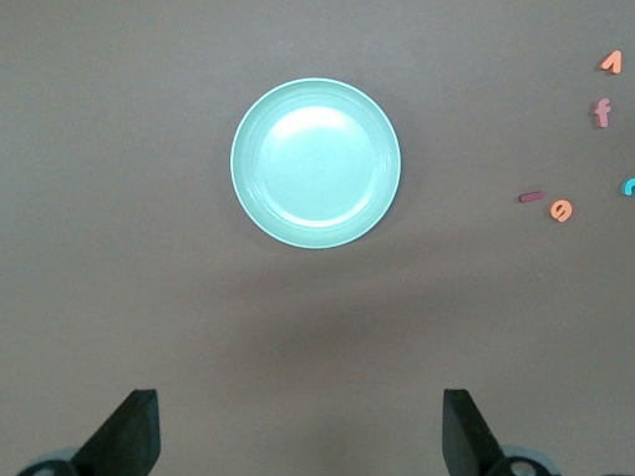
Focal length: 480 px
- Tell me the gap between the fingertips and the green plate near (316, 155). Measure in cm. Leave out the unit.
= 44
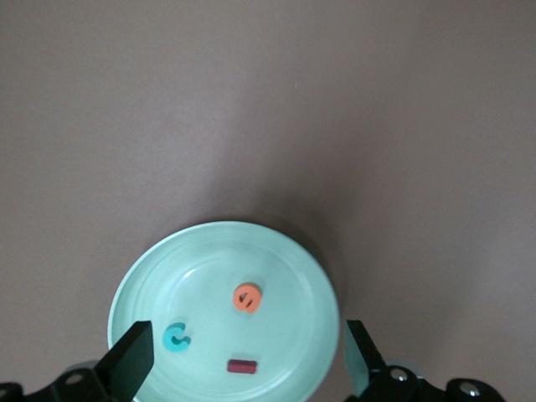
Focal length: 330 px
- Tell me the gap between the fingertips and the green plate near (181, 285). Measure in cm. Leave out the unit.
= 15
